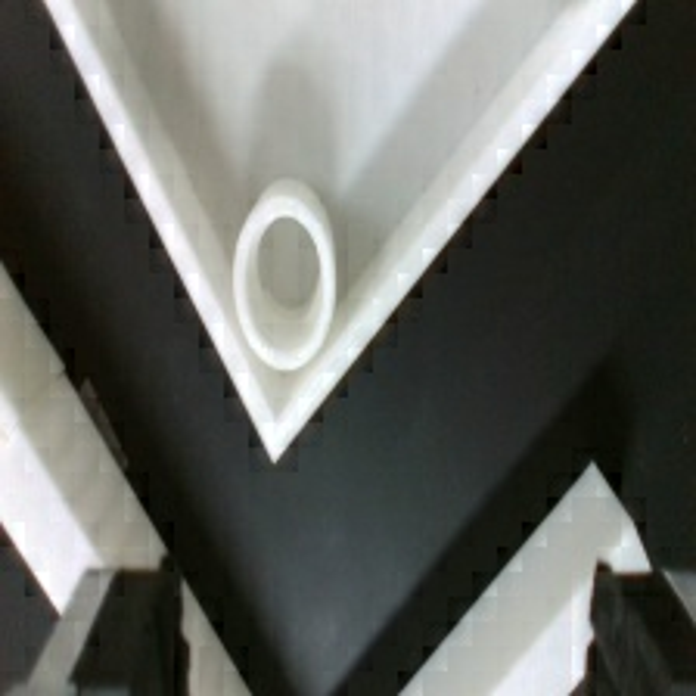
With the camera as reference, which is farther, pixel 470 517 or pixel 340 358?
pixel 470 517

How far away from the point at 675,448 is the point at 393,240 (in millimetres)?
130

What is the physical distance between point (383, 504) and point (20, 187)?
0.496 feet

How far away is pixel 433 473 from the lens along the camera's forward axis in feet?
0.66

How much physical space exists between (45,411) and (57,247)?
34 millimetres

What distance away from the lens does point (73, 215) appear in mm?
178

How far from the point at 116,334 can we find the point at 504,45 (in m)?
0.15

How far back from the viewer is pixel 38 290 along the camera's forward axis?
182 mm

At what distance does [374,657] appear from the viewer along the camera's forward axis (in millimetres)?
214

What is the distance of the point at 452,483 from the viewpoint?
20.2cm

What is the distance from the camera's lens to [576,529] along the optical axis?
19.1 cm

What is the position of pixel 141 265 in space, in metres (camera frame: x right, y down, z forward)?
(-0.078, -0.016, 0.182)

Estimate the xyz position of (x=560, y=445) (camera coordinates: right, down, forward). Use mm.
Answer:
(85, 24, 201)

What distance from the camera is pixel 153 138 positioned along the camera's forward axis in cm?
16.0

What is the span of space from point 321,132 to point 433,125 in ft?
0.13

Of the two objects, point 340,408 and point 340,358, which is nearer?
point 340,358

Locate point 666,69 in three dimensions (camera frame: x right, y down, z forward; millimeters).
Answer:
(114, -56, 178)

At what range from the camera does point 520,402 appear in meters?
0.20

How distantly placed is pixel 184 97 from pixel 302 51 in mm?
42

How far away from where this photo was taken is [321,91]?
0.17 metres
